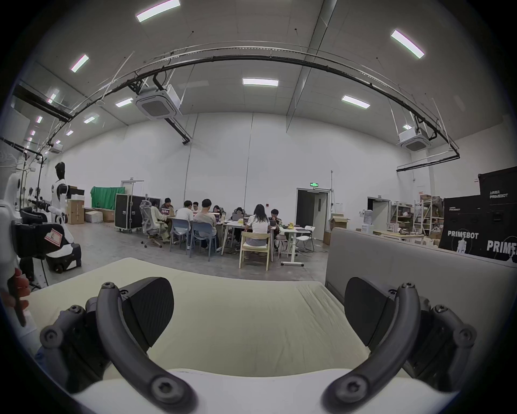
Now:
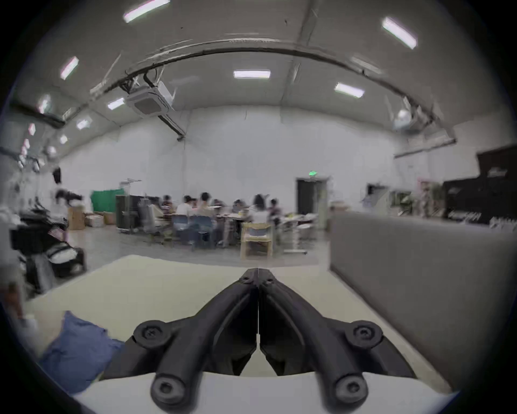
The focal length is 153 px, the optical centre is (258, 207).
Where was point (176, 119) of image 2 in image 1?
[183, 123]
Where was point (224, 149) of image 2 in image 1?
[228, 155]
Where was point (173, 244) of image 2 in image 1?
[171, 247]
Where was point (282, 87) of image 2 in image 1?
[289, 97]
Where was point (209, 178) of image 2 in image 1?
[211, 183]
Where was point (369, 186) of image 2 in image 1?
[370, 199]
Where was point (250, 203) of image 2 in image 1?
[251, 212]
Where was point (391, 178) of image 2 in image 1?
[393, 191]
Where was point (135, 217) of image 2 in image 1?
[134, 218]
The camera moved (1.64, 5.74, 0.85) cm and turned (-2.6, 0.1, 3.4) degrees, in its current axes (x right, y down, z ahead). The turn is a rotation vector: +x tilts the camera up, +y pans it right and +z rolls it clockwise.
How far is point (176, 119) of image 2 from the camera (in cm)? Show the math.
Same point in image 1: (183, 123)
Lens distortion: too large to triangulate
Depth ≈ 585.4 cm
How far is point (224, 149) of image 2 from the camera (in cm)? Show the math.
Same point in image 1: (228, 155)
Lens distortion: small
Without the rotation = (228, 155) rotated by (2.6, -0.1, -3.4) degrees = (224, 149)
Disparity in x = 224 - 224 = 0 px, too small to triangulate
Depth ≈ 596.8 cm
